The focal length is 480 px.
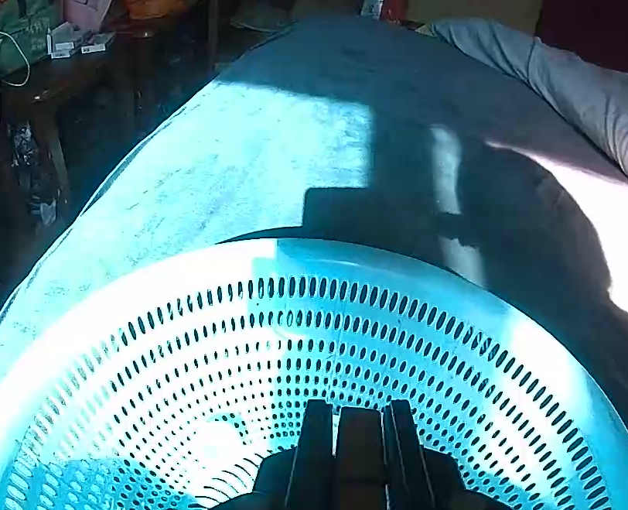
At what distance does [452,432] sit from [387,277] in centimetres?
11.7

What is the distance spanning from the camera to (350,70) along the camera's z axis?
818mm

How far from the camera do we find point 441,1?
1355 mm

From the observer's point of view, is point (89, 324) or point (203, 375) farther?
point (203, 375)

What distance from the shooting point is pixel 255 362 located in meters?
0.307

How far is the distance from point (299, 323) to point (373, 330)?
4.9 cm

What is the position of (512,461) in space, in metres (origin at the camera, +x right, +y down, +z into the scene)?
(0.127, 0.133, 0.265)

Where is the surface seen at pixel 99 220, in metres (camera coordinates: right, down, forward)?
(-0.225, -0.039, 0.458)

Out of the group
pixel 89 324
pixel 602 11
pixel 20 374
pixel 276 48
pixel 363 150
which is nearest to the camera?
pixel 20 374

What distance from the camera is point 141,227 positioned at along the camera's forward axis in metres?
0.457

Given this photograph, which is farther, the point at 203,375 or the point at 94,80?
the point at 94,80

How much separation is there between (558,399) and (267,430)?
0.193 m

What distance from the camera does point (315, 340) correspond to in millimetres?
311

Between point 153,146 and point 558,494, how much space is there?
1.833ft

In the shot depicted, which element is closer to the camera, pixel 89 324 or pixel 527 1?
pixel 89 324

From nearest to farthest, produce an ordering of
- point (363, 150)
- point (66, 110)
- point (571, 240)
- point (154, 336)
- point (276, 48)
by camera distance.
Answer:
point (154, 336) < point (571, 240) < point (363, 150) < point (276, 48) < point (66, 110)

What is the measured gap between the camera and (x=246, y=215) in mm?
487

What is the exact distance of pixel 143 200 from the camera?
48.8 centimetres

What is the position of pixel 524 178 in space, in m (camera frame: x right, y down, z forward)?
(0.301, -0.115, 0.628)

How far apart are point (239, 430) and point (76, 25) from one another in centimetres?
130.2

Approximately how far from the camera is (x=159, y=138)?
0.577m

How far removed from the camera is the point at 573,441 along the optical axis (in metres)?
0.231

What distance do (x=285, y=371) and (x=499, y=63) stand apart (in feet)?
3.026
